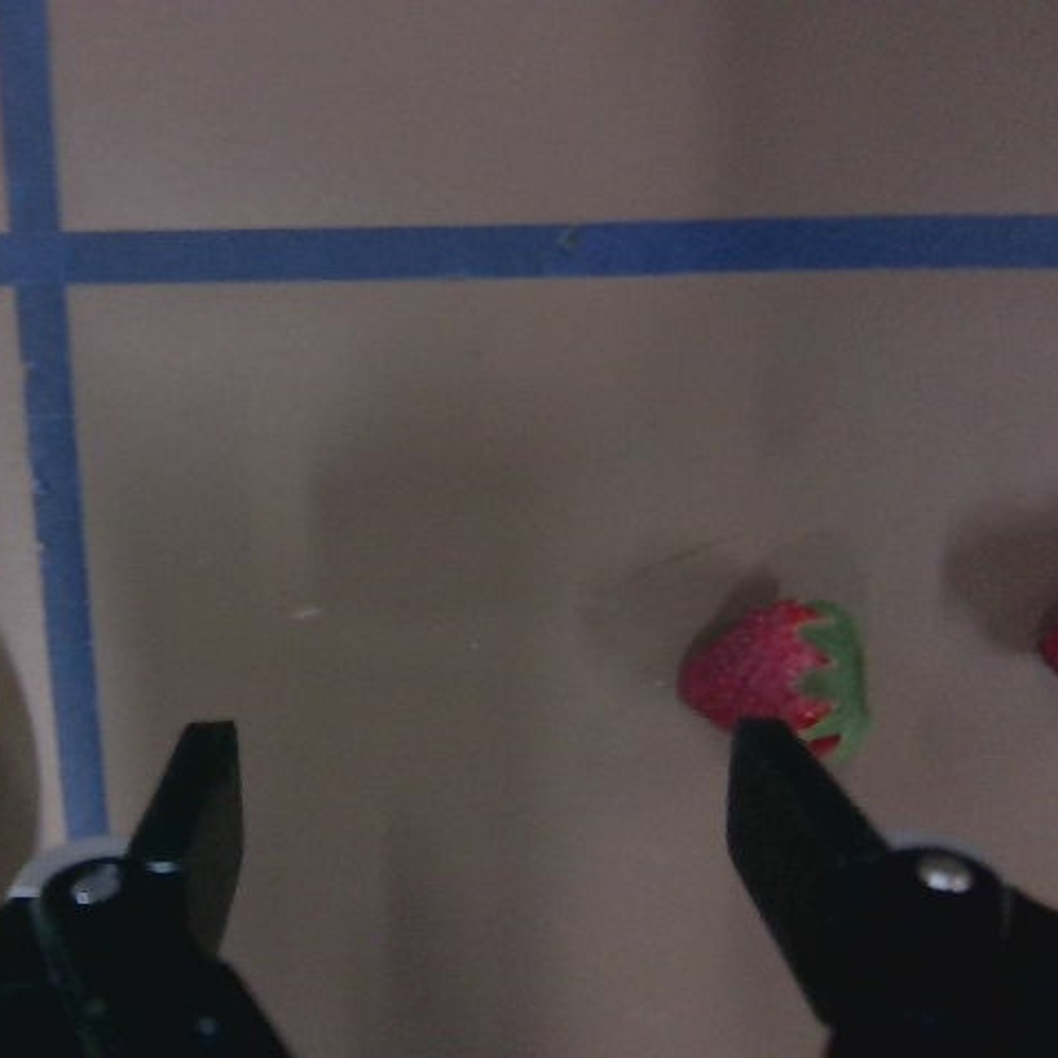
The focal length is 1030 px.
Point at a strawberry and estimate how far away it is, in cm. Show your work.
Pixel: (785, 662)
Endpoints: (706, 645), (863, 690)
Size in the image = √((863 − 706)² + (690 − 645)²) = 163 px
Physical size ≈ 3.0 cm
Depth = focal length × physical size / size in the image = 1030 × 3.0 / 163 = 19.0 cm
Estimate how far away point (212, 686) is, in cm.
21.9
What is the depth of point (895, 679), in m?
0.219
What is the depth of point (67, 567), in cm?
21.0
